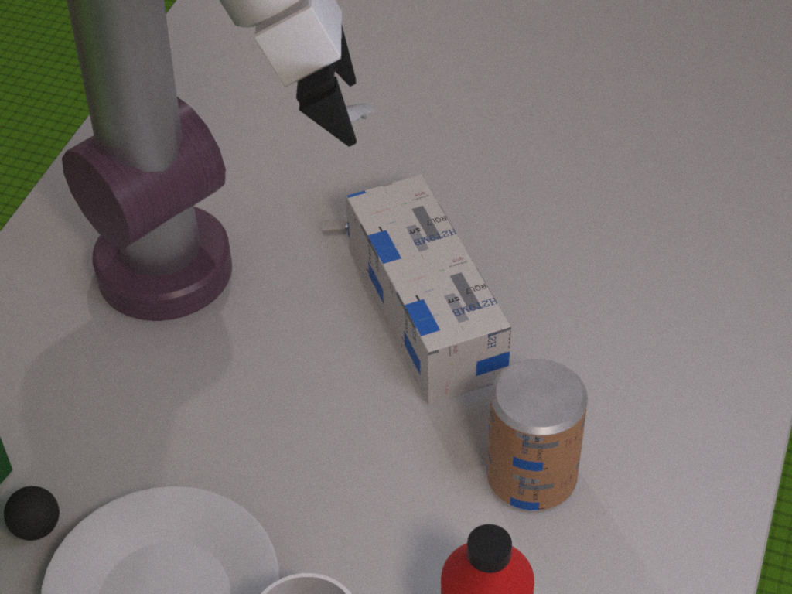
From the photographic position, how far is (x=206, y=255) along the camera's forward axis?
4.218 feet

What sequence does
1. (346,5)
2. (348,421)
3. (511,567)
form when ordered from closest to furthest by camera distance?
1. (511,567)
2. (348,421)
3. (346,5)

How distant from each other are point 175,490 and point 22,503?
119mm

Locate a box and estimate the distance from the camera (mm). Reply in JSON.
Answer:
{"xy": [428, 288], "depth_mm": 1204}

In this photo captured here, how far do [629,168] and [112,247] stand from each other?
510 mm

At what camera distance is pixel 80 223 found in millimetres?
1366

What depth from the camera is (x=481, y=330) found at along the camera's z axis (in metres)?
1.17

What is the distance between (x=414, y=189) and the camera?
1.29 metres

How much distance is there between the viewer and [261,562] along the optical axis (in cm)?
108.6

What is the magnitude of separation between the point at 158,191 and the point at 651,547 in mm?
497

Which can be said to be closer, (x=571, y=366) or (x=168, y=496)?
(x=168, y=496)

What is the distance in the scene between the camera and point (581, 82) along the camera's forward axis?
1.50m

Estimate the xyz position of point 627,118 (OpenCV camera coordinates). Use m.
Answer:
(0.239, -0.184, 1.454)

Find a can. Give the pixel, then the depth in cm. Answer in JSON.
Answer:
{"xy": [535, 434], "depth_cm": 105.5}

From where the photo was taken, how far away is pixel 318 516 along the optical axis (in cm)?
113.6

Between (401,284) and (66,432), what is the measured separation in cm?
31.2

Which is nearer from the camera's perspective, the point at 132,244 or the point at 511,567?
the point at 511,567

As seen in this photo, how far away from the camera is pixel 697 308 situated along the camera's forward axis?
1278 mm

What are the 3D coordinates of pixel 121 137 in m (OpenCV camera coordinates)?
(-0.222, -0.129, 1.144)
